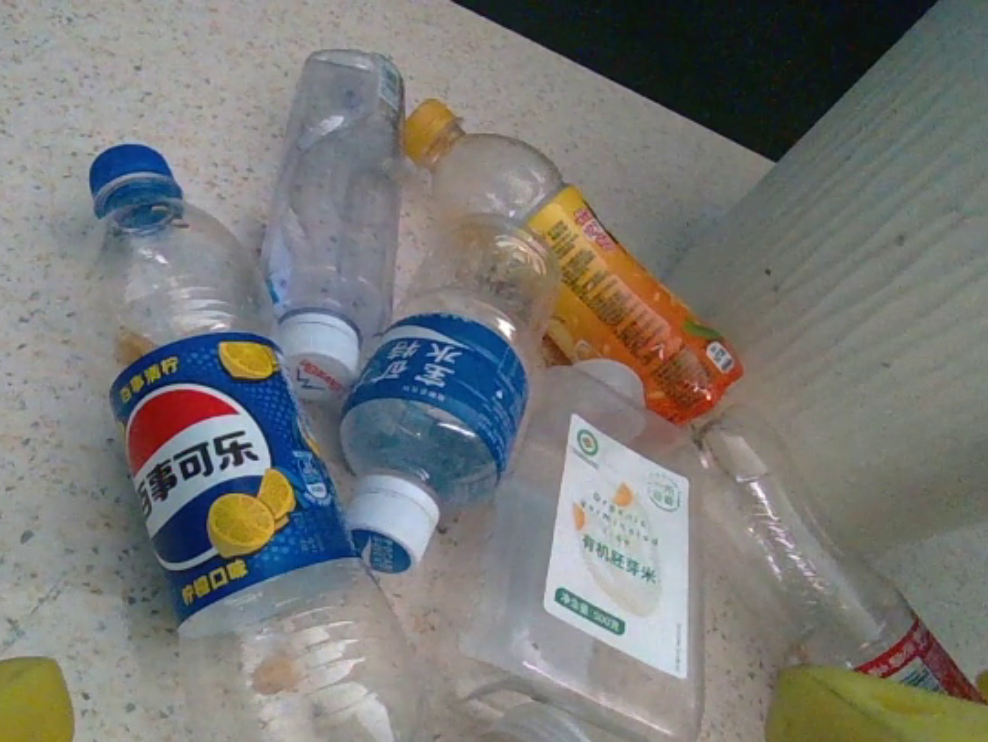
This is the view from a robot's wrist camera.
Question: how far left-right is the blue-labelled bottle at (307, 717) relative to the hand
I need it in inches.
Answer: 1.1 inches to the left

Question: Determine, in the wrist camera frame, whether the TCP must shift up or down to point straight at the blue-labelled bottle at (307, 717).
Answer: Down

